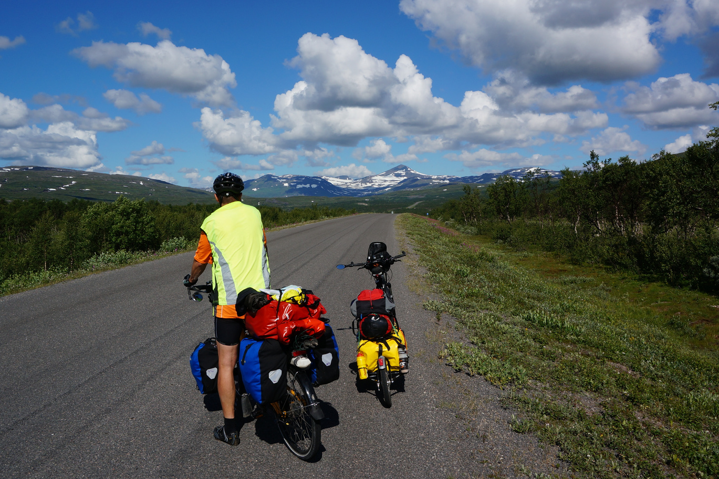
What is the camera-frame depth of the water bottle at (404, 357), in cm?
462.5
